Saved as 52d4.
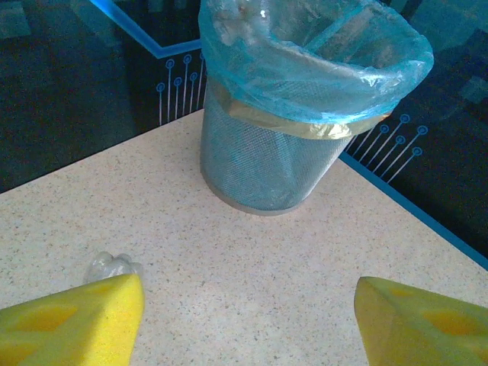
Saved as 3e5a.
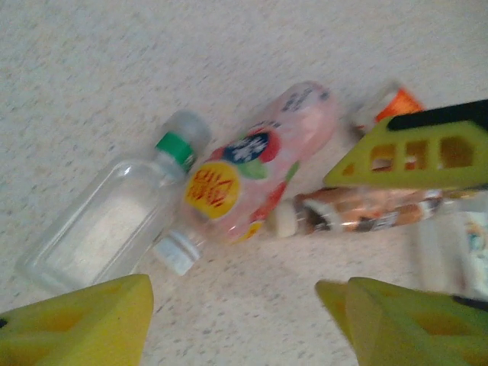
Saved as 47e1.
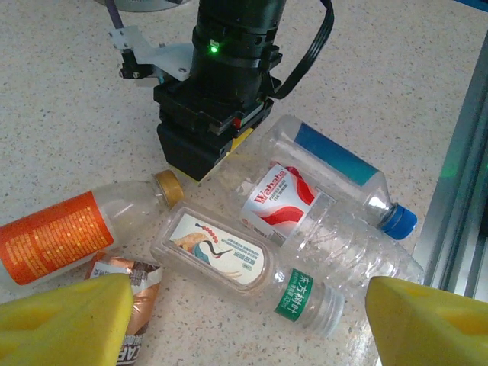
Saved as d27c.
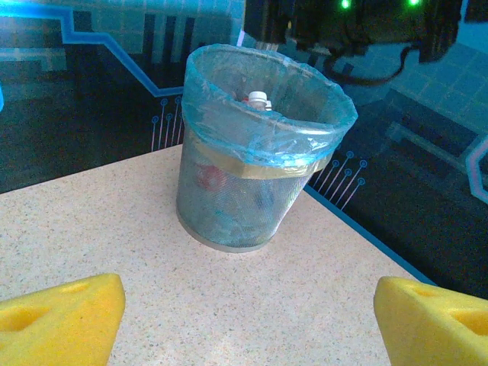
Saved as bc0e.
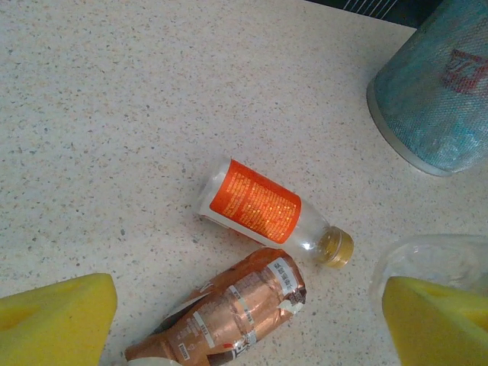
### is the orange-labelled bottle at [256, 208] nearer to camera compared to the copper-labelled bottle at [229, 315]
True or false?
False.

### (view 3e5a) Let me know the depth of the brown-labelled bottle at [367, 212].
The camera is 26.0 centimeters from the brown-labelled bottle at [367, 212].

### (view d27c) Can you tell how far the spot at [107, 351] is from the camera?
About 8.5 centimeters.

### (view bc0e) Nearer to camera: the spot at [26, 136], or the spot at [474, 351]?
The spot at [474, 351] is the nearer one.

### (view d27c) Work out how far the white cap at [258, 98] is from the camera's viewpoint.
The camera is 51.2 centimeters from the white cap at [258, 98].

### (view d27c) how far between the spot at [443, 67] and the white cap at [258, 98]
Best guess: 33.2 centimeters.

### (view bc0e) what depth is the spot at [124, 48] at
34.4 centimeters or so.

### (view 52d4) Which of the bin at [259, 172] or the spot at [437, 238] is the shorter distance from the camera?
That would be the bin at [259, 172].

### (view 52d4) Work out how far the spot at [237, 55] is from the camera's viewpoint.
Roughly 29.3 centimeters.

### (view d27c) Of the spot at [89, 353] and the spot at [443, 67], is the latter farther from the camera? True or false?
True.

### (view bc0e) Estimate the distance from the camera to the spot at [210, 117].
Estimated at 34.8 centimeters.

